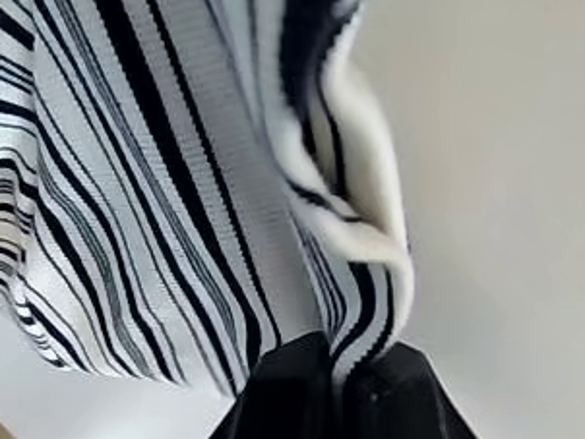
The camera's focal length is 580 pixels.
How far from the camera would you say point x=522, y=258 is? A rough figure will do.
0.08 metres
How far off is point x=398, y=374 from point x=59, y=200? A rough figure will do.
0.10 metres
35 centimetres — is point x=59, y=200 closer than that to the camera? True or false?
true
